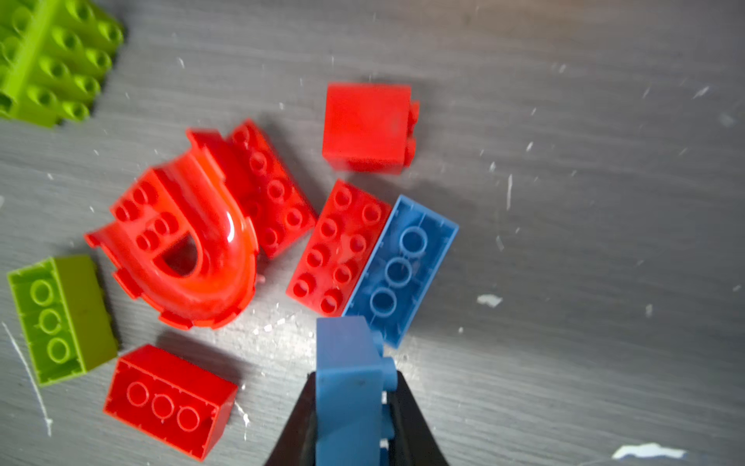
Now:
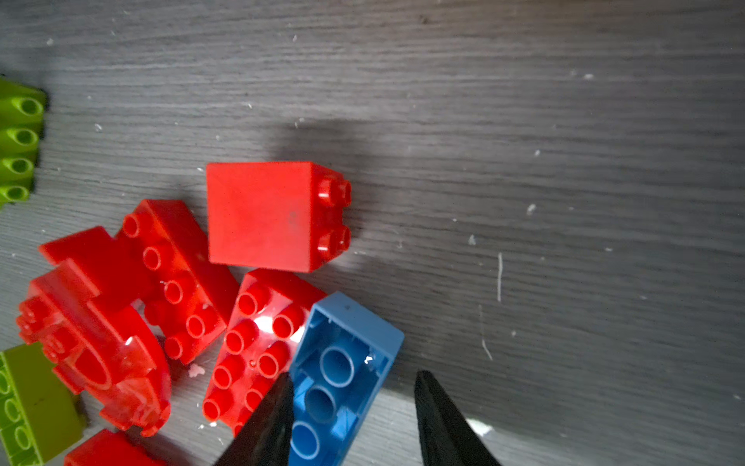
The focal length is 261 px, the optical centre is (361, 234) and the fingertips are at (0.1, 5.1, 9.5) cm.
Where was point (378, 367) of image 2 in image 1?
[446, 236]
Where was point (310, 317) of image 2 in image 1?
[395, 207]
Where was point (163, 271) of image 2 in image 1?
[266, 173]
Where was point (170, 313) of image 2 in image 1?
[267, 210]
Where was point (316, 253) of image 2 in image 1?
[407, 151]
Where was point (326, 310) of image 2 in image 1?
[406, 199]
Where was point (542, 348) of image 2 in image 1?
[534, 239]
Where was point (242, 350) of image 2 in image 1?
[334, 235]
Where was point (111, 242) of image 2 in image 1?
[223, 144]
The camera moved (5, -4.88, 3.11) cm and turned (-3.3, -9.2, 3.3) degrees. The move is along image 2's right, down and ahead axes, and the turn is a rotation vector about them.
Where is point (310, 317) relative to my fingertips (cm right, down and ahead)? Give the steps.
In image 1: (395, 207)
Lens distortion: small
With the camera's turn undone = (395, 207) rotated by (3.3, 9.2, -3.3) degrees = (437, 187)
Disparity in y = 187 - 317 = -130 px
Pixels from centre = 187 - 234 = -47 px
Depth = (focal length × move down - pixels from centre × move ahead) / disparity = (261 × (-4.88) - (-47) × 3.11) / (-130) = (-1273.68 - (-146.17)) / (-130) = -1127.51 / (-130) = 8.7 cm
Right of the camera ≈ -1.7 cm
Down from the camera ≈ 2.5 cm
From the fingertips = (right, down, depth) - fingertips = (-1.7, 2.5, 8.7) - (0.1, 5.1, 9.5) = (-1.8, -2.6, -0.8) cm
Is that point where the fingertips would close? no
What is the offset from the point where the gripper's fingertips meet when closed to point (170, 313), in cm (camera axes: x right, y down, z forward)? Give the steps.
In image 1: (267, 210)
Lens distortion: small
With the camera's turn undone = (267, 210) rotated by (3.3, 9.2, -3.3) degrees = (310, 200)
Disparity in x = 310 - 170 = 140 px
Pixels from centre = 310 - 361 = -51 px
Depth = (focal length × move right - pixels from centre × move ahead) / disparity = (261 × 5 - (-51) × 3.11) / 140 = (1305 - (-158.61)) / 140 = 1463.61 / 140 = 10.5 cm
Right of the camera ≈ -7.7 cm
Down from the camera ≈ 2.9 cm
From the fingertips = (right, down, depth) - fingertips = (-7.7, 2.9, 10.5) - (0.1, 5.1, 9.5) = (-7.8, -2.2, 1.0) cm
Is that point where the fingertips would close? no
